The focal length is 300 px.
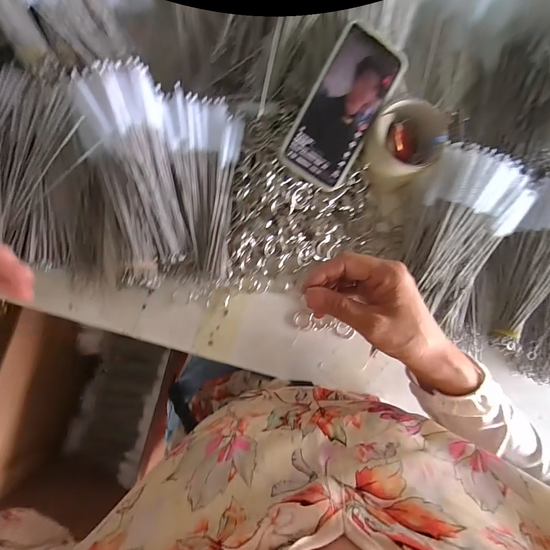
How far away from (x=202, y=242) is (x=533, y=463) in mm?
380

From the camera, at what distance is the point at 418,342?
0.228 metres

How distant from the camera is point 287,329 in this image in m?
0.388

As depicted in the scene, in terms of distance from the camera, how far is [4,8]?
1.042ft

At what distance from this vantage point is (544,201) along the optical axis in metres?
0.353

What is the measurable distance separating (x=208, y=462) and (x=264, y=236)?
0.235m

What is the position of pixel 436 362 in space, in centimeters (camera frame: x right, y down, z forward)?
(12.5, 6.8, 23.4)

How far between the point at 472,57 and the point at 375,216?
250 mm

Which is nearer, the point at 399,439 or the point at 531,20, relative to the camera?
the point at 399,439

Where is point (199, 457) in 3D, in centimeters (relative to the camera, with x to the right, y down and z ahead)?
(-5.8, 13.9, 23.1)

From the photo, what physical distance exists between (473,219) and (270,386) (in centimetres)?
29.9

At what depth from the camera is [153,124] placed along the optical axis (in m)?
0.324

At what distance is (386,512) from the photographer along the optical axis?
0.180 m

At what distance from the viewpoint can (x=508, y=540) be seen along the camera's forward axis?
0.175 meters

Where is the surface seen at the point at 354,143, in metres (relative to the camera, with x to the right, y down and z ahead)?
(0.091, -0.150, 0.347)

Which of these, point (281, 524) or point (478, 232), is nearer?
point (281, 524)

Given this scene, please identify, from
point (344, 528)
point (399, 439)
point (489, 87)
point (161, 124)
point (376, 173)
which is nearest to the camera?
point (344, 528)

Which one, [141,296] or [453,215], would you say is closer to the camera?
[453,215]

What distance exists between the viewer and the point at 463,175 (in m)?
0.323

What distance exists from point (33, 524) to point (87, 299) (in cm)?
21.7

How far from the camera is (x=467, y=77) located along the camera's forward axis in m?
0.407

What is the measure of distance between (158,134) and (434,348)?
339mm

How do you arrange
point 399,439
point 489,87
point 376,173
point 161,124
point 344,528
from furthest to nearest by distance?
point 489,87 > point 376,173 > point 161,124 > point 399,439 > point 344,528
